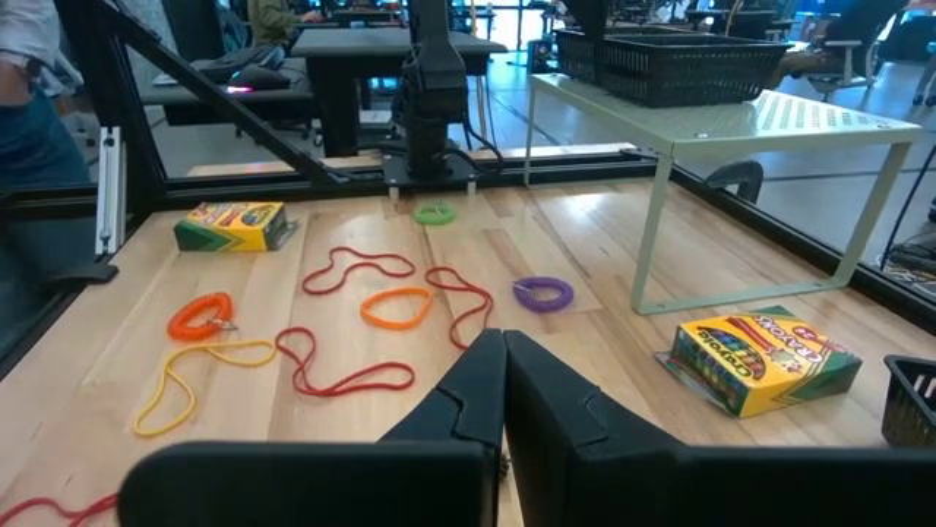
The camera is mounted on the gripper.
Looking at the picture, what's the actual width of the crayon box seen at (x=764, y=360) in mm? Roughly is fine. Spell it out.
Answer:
one hundred nine millimetres
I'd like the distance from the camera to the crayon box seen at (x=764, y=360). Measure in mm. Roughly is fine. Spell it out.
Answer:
three hundred twenty-five millimetres
